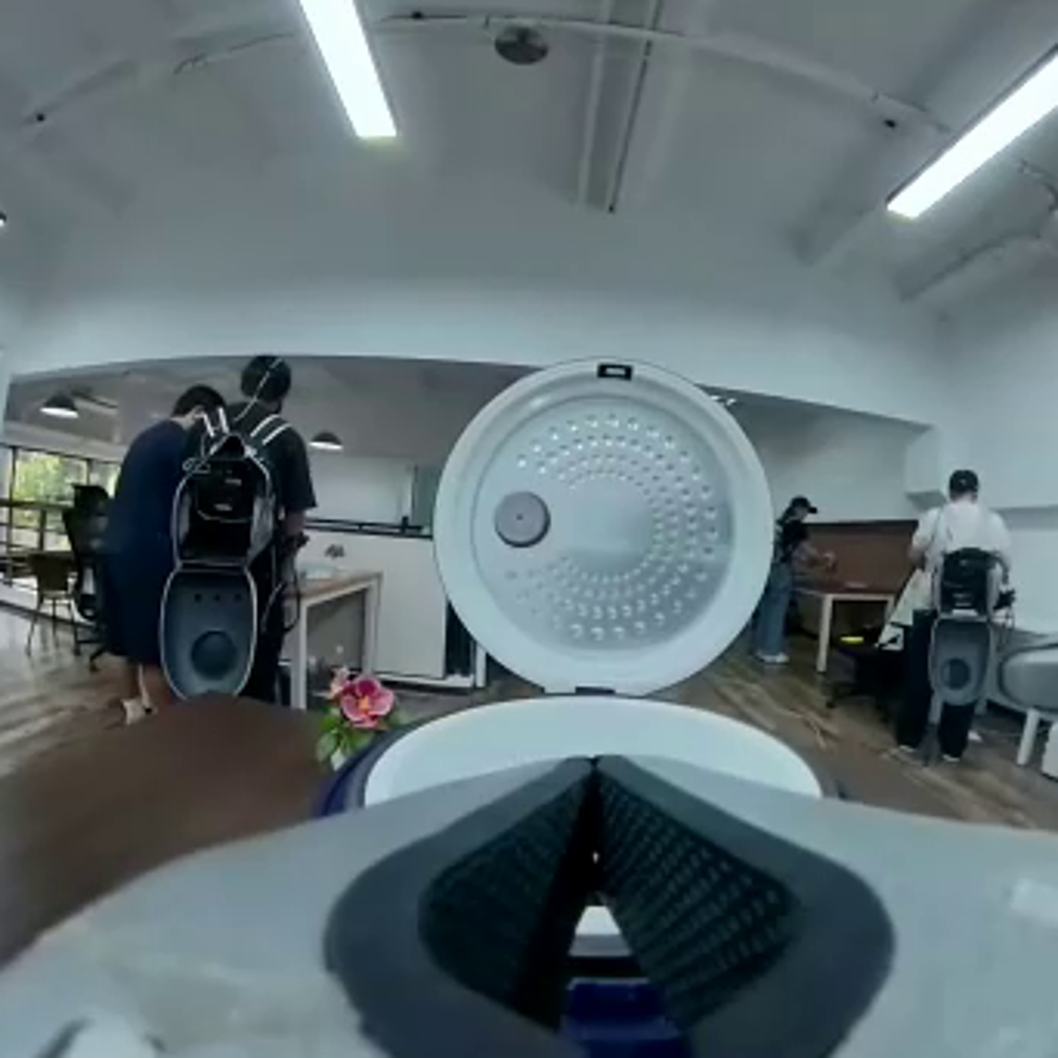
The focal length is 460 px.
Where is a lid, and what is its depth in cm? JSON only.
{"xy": [601, 508], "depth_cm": 37.2}
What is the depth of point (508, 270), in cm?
322.7
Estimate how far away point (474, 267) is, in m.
3.202
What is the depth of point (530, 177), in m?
2.605
